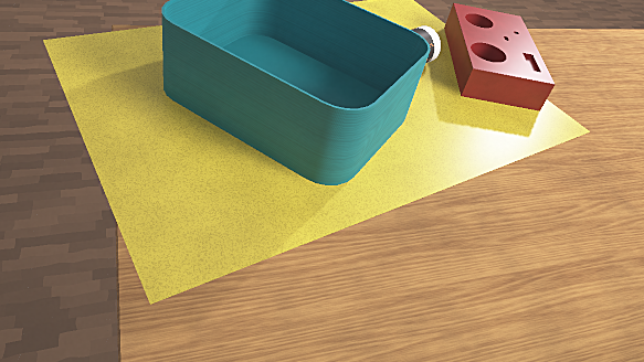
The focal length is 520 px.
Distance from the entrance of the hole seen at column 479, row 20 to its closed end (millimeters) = 17
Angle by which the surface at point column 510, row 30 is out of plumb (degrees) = 89
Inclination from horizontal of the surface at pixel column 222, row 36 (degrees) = 90
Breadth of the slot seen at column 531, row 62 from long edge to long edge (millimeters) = 16
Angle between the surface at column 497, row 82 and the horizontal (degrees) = 90
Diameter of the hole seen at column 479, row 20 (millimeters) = 47
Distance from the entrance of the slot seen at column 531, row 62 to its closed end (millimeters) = 7
